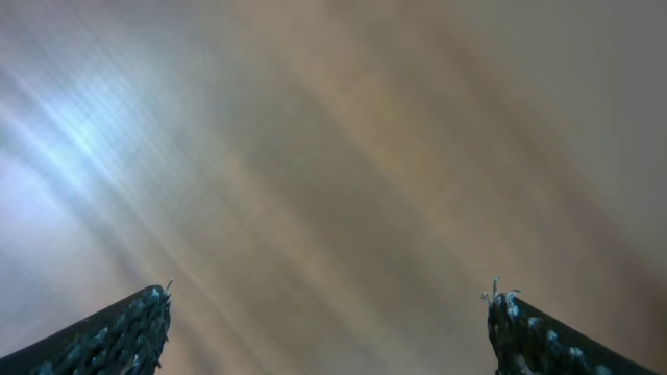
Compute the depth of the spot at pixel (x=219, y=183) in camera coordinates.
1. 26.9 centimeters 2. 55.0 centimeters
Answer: 1
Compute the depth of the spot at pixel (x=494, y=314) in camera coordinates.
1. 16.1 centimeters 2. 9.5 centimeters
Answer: 2
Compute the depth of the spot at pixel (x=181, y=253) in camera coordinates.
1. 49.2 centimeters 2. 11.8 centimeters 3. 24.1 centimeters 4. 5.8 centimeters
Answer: 3
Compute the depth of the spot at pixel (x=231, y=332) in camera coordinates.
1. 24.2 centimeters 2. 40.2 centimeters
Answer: 1
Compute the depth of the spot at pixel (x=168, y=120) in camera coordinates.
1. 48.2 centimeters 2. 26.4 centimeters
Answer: 2
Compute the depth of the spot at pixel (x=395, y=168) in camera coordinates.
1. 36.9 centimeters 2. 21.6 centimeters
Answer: 1
